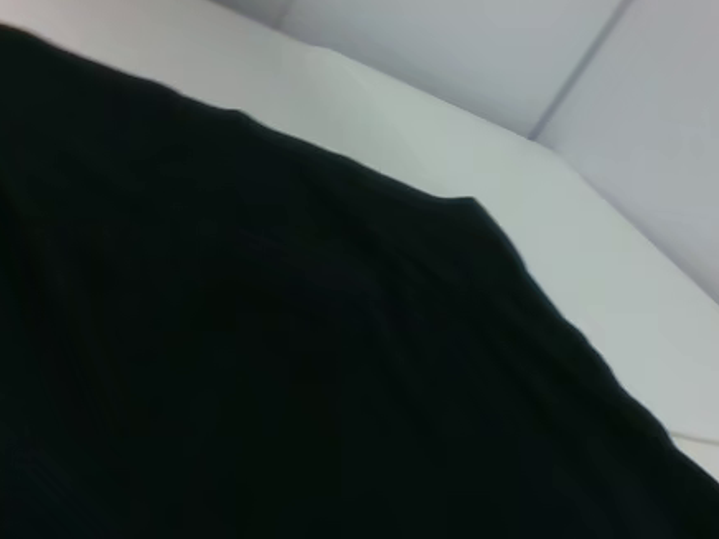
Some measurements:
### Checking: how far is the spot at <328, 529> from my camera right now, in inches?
Roughly 15.0 in.

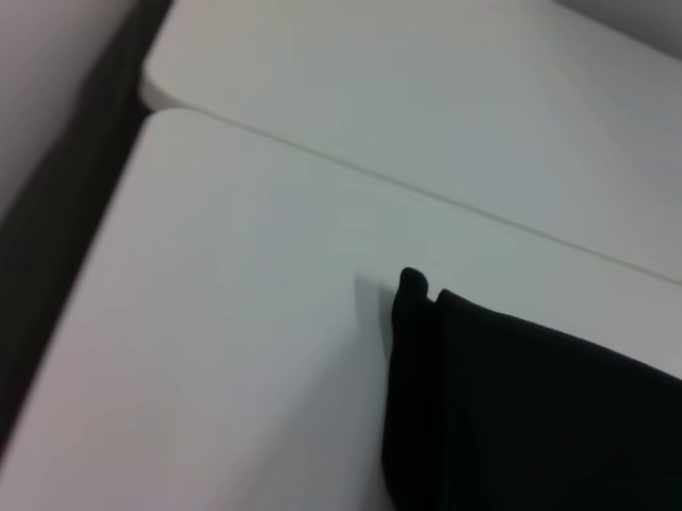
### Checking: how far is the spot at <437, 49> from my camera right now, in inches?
Roughly 23.7 in.

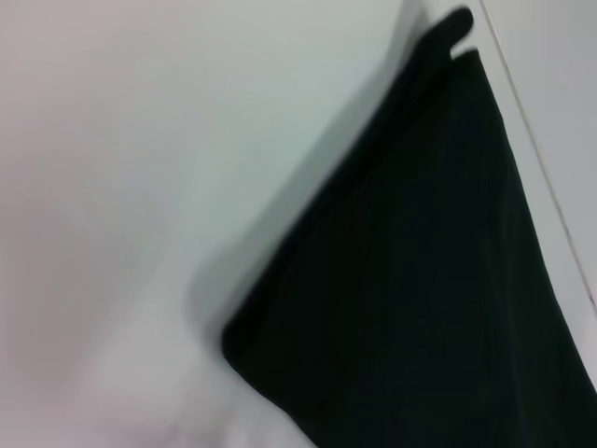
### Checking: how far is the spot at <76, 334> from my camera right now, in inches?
Roughly 5.8 in.

